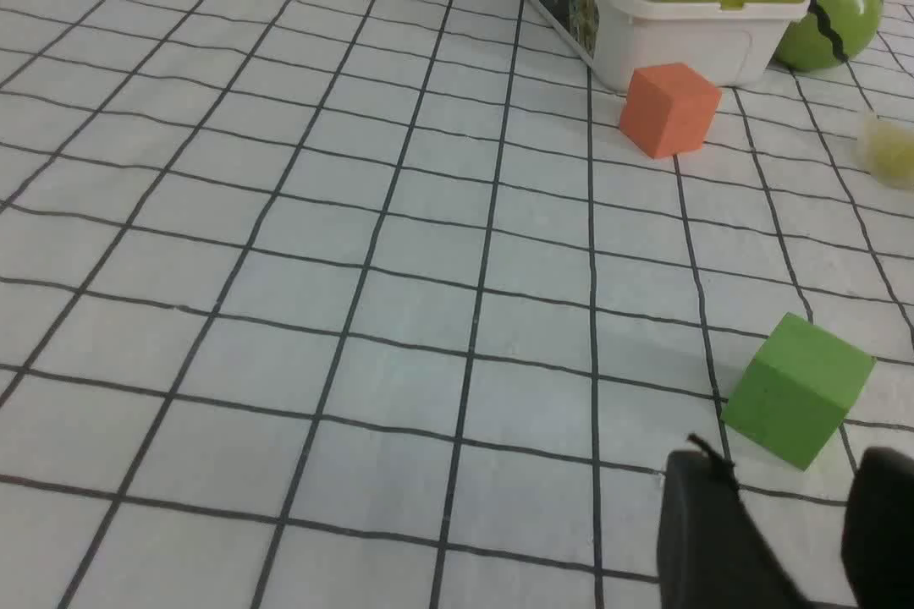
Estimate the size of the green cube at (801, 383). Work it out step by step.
Real span ≈ 4.8 cm
Endpoints: (763, 446), (832, 334)
Apparent span = √((832 - 763)² + (446 - 334)²) = 132 px
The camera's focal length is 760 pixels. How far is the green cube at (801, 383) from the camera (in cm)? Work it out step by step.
Depth = focal length × real span / apparent span = 760 × 4.8 / 132 = 27.6 cm
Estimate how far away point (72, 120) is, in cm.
36.9
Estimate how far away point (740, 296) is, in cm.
35.4
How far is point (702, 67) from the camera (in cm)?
47.0
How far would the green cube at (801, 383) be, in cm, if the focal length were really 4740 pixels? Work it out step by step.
Depth = focal length × real span / apparent span = 4740 × 4.8 / 132 = 172.4 cm
